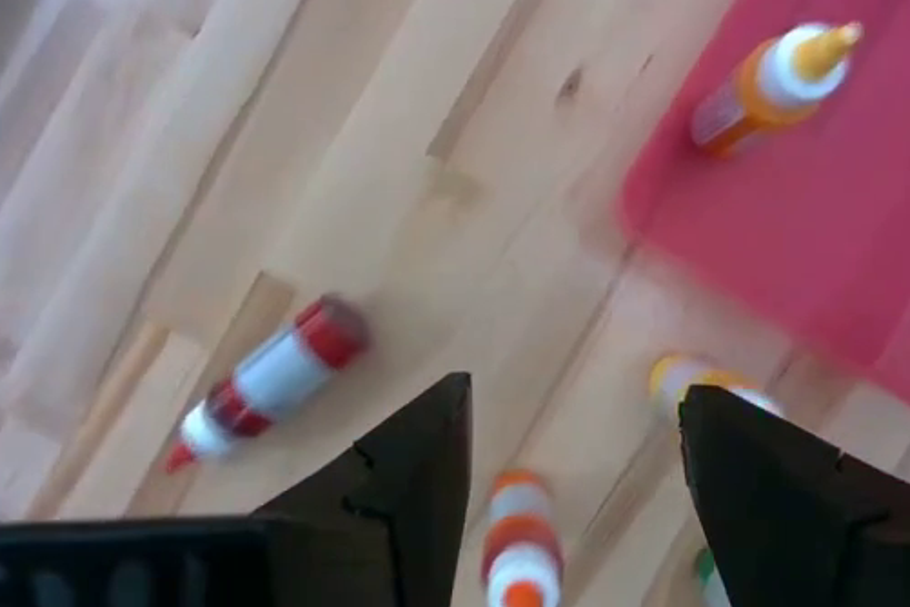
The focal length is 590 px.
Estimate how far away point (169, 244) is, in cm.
30.5
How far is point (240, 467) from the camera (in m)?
0.312
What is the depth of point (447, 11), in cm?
30.4
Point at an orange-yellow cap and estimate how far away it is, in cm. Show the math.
Pixel: (821, 51)
Opposite edges: (798, 75), (850, 22)
Size in pixels = sqrt((850 - 798)**2 + (75 - 22)**2) = 74 px
Actual size ~ 2.6 cm
Depth = focal length * actual size / size in pixels = 590 * 2.6 / 74 = 20.7 cm
